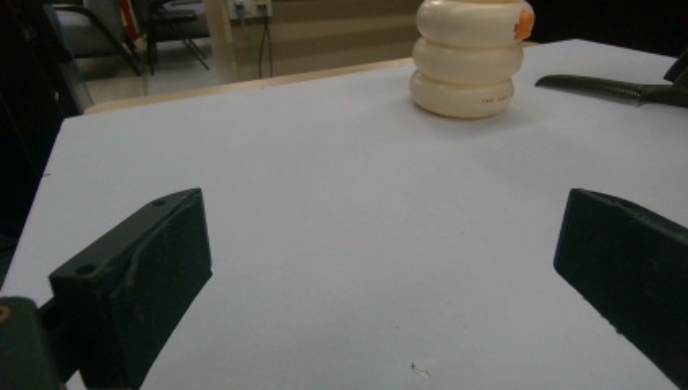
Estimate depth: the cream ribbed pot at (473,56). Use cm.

30.4 centimeters

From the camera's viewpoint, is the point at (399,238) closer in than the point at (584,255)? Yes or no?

no

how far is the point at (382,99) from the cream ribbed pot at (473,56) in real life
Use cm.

11.0 centimeters

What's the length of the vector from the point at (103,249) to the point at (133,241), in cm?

0.5 centimeters

